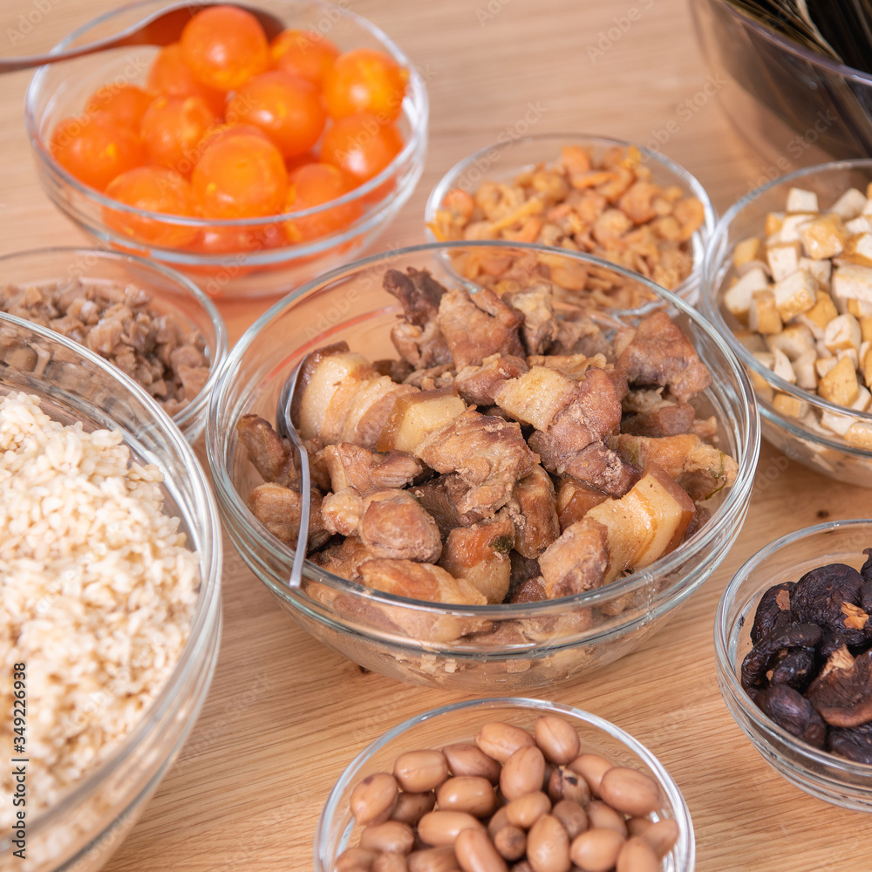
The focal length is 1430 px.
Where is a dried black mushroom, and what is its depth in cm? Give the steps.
Location: (774, 648)
Opposite edges: (741, 677), (814, 623)
Span in the image = √((814 - 741)² + (677 - 623)²) = 91 px
Real span ≈ 2.8 cm
Distance from the camera = focal length · real span / span in the image = 1430 · 2.8 / 91 = 44.0 cm
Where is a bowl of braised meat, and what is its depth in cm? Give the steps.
Location: (481, 465)
Opposite edges: (207, 443), (747, 487)
Span in the image = √((747 - 207)² + (487 - 443)²) = 542 px
Real span ≈ 17.6 cm
Distance from the camera = focal length · real span / span in the image = 1430 · 17.6 / 542 = 46.4 cm
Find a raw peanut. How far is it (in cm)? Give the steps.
Location: (446, 827)
Opposite edges: (418, 831), (480, 821)
Span in the image = √((480 - 418)² + (831 - 821)²) = 63 px
Real span ≈ 1.8 cm
Distance from the camera = focal length · real span / span in the image = 1430 · 1.8 / 63 = 40.9 cm
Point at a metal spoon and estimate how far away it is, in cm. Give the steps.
Location: (305, 478)
Opposite edges: (295, 366), (298, 586)
Span in the image = √((298 - 295)² + (586 - 366)²) = 220 px
Real span ≈ 7.5 cm
Distance from the camera = focal length · real span / span in the image = 1430 · 7.5 / 220 = 48.8 cm
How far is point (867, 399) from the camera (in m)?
0.518
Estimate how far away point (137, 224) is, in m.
0.569
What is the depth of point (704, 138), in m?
0.696
